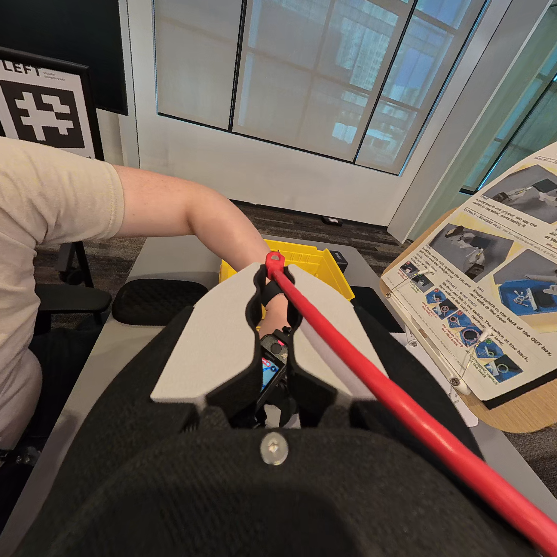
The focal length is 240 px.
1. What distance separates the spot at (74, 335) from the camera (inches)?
22.1 inches.
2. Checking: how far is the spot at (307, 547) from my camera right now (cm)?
3.8 centimetres.
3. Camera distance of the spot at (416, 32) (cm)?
242.3 centimetres.
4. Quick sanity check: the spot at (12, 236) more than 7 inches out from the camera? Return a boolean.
True
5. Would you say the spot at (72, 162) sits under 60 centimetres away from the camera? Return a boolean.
True
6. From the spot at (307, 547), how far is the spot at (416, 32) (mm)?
3711 millimetres.
